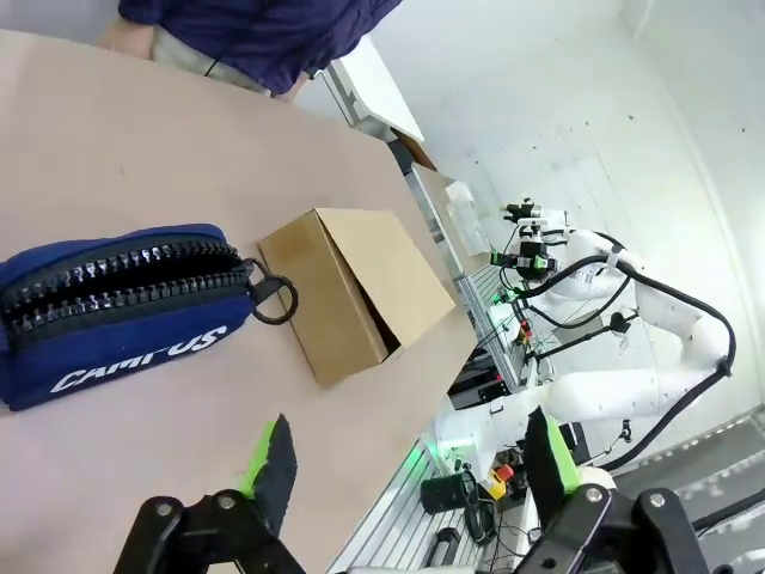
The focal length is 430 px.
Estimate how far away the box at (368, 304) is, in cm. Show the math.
Actual size ≈ 18.0 cm
Edge pixels: (326, 210), (392, 357)
Size in pixels = √((392 - 326)² + (357 - 210)²) = 161 px
Depth = focal length × actual size / size in pixels = 430 × 18.0 / 161 = 48.1 cm
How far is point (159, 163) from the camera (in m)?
0.393
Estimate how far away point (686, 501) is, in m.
2.435
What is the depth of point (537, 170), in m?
3.171
